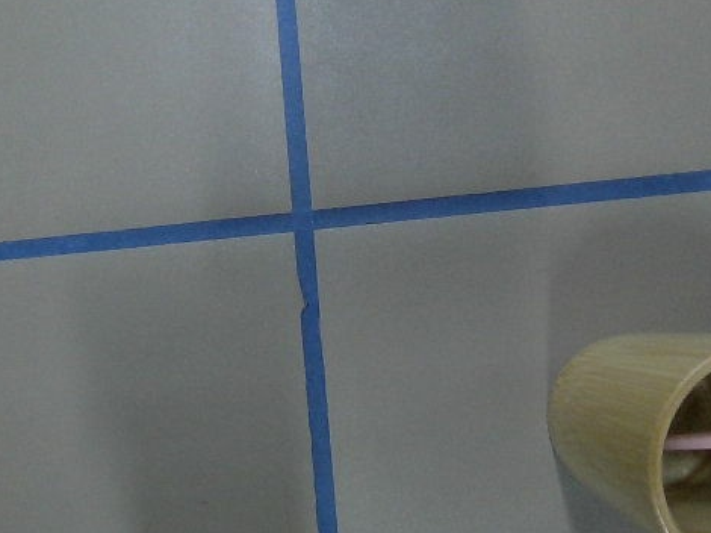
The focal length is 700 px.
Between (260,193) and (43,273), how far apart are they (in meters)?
0.123

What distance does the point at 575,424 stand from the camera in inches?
11.79

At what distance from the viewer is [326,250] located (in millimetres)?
356

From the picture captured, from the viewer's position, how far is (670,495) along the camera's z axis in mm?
321

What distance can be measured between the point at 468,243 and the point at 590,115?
86 millimetres

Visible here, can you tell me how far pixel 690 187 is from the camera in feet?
1.158

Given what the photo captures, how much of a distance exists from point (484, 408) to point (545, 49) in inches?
7.11

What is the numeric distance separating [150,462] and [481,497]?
0.168 meters

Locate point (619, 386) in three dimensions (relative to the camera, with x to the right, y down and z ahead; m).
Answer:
(0.098, 0.045, 0.266)

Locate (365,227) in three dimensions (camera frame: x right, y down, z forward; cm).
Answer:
(0.5, -1.9, 35.6)

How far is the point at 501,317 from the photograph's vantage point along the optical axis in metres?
0.351

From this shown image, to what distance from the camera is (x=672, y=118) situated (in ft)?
1.165

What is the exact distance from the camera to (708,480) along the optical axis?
0.318 meters

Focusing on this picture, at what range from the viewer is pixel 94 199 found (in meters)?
0.361

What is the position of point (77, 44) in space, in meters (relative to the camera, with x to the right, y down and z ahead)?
(-0.147, -0.118, 0.366)

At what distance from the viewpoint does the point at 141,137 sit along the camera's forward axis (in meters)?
0.362

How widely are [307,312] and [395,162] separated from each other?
8.8 centimetres

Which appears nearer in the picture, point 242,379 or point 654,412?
point 654,412

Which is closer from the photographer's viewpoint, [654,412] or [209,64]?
[654,412]

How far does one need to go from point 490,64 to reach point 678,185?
109mm
